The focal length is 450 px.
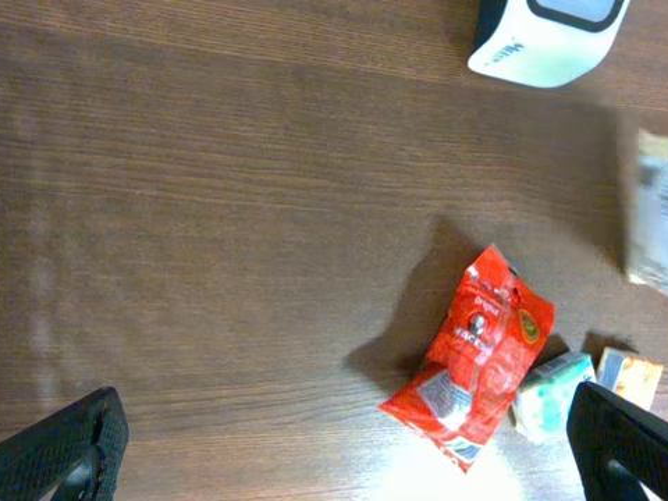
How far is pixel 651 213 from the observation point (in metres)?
0.37

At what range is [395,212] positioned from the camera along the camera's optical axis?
0.36m

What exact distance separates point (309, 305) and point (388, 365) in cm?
8.4

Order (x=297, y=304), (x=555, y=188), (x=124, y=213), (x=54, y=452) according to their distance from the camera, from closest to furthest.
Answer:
1. (x=54, y=452)
2. (x=124, y=213)
3. (x=297, y=304)
4. (x=555, y=188)

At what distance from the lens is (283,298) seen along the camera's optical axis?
348mm

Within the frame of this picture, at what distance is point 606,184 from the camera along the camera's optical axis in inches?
15.53

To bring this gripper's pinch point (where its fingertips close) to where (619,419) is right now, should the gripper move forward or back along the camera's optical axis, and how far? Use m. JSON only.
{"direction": "back", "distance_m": 0.019}

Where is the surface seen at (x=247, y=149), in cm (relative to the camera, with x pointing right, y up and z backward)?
(-6.3, 7.3, -33.1)

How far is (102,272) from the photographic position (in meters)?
0.32

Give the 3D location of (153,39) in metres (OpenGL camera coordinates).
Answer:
(-0.123, 0.144, -0.312)

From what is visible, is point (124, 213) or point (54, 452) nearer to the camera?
point (54, 452)

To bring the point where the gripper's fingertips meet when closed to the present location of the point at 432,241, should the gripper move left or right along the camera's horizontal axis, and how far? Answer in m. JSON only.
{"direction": "right", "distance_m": 0.077}

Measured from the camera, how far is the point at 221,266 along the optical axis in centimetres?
33.7

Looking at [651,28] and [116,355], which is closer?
[116,355]

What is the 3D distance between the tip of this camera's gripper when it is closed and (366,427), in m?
0.30

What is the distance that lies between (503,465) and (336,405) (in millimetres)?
172

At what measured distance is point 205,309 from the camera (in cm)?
33.7

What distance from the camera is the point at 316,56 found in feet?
1.10

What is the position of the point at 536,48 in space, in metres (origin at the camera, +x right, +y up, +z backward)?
(0.142, 0.142, -0.310)

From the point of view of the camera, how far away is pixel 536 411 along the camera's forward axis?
378 millimetres

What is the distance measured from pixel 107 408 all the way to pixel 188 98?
27.2 centimetres

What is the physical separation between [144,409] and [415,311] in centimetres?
22.0

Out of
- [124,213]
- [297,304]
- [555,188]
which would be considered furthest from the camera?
[555,188]

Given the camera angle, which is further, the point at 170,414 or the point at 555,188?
the point at 555,188

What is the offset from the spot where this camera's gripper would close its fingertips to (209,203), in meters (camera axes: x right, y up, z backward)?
(-0.093, 0.068, -0.235)

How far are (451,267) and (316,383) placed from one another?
0.14 m

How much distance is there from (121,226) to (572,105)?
375 mm
